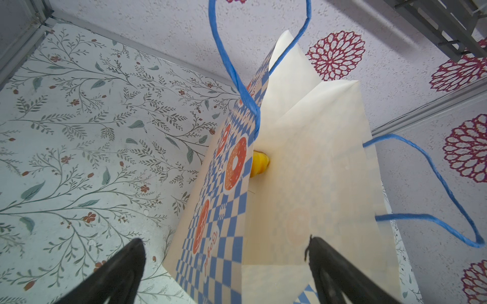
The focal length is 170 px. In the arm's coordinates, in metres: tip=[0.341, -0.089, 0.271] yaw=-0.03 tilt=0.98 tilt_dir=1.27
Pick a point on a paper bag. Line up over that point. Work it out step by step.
Paper bag: at (325, 121)
Where the gripper would land: (213, 247)
Offset right in the image ≈ 0.181 m
Offset up in the image ≈ 0.158 m
Image right, in the arm's axes = (cos(yaw), sin(yaw)) = (cos(-0.03), sin(-0.03)) = (1.000, -0.030)
Image up, in the arm's axes = (-sin(yaw), cos(yaw)) = (0.030, 1.000)
Move = offset right × image right + offset up × image up = 0.181 × (1.000, -0.030) + 0.158 × (0.030, 1.000) = (0.186, 0.153) m
Target = tip + move = (0.341, -0.089) + (0.186, 0.153) = (0.527, 0.064) m
Length of the move = √(0.186² + 0.153²) = 0.241 m
Lined up to begin with (within 0.02 m)? 0.241 ≥ 0.02, so no
